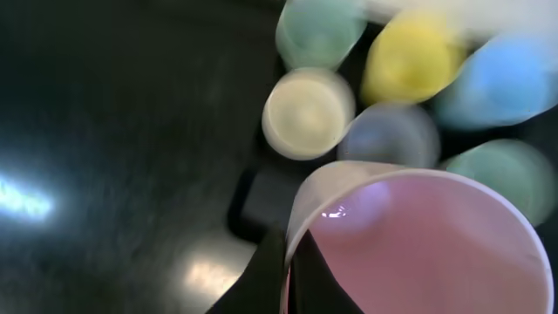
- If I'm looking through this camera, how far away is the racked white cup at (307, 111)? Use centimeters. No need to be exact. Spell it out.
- Twenty-five centimetres.
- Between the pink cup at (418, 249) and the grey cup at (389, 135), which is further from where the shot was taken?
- The grey cup.
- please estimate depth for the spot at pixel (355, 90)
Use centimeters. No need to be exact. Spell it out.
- Thirty-one centimetres.
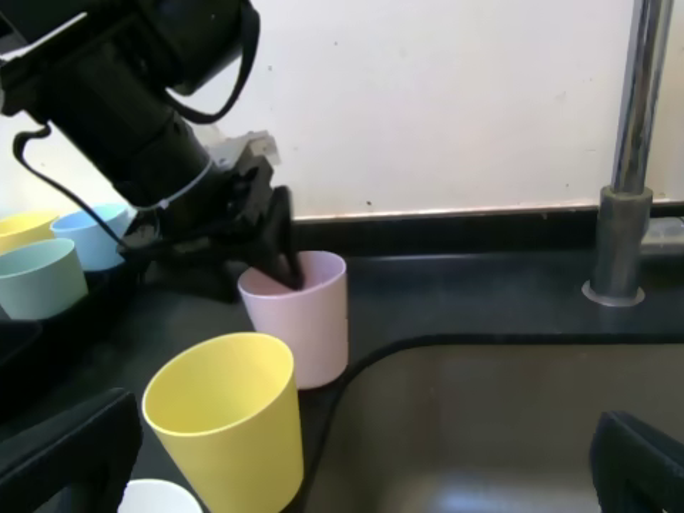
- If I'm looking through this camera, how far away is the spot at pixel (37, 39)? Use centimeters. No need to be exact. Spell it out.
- Twenty-two centimetres.
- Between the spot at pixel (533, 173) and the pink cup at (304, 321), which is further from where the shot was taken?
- The spot at pixel (533, 173).
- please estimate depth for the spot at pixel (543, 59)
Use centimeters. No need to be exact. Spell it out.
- Forty-two centimetres.
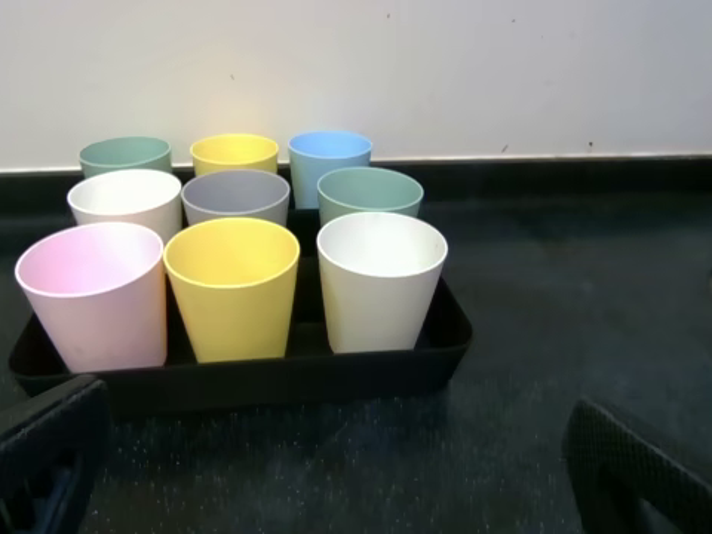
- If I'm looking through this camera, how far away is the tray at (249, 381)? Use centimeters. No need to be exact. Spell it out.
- Twenty-seven centimetres.
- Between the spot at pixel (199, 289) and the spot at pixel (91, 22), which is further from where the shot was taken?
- The spot at pixel (91, 22).
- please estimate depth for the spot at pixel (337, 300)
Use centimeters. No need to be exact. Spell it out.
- Twenty-nine centimetres.
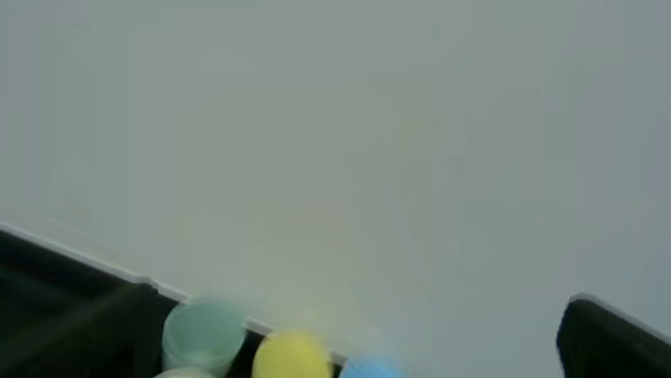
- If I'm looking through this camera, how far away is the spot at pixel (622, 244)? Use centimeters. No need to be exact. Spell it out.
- Thirty-seven centimetres.
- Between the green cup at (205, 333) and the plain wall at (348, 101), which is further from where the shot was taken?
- The green cup.
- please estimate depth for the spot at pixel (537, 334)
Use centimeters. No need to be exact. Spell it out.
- Forty-two centimetres.
